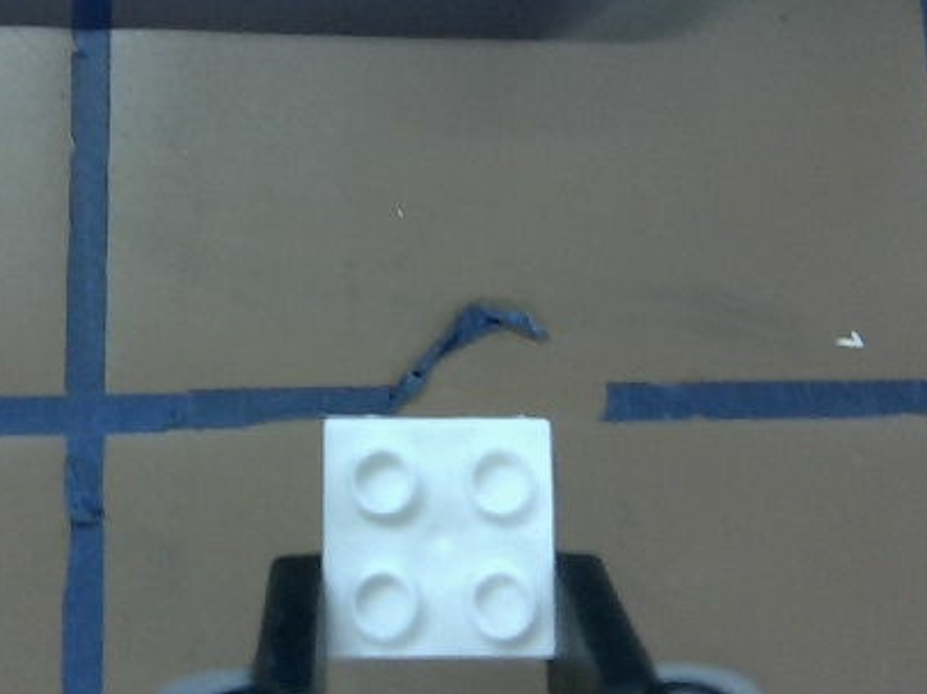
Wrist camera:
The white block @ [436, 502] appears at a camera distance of 0.147 metres.
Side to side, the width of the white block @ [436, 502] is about 0.031 metres.
